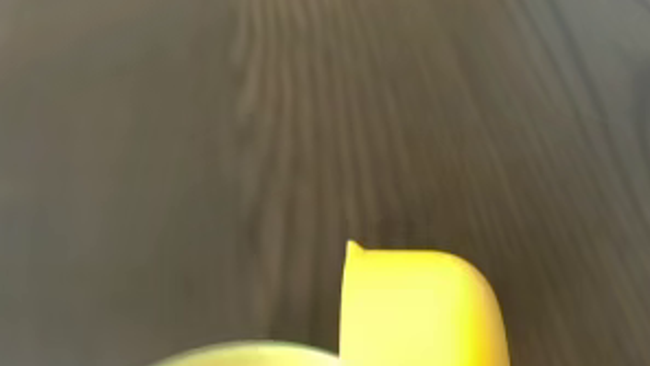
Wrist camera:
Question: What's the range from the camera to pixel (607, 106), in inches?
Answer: 16.4in

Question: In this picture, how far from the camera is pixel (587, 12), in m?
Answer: 0.492m

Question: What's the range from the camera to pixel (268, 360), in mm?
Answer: 210mm

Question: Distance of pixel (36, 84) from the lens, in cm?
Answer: 47.6cm

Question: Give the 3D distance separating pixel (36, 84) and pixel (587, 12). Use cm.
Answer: 37.6cm

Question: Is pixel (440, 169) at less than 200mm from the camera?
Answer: No

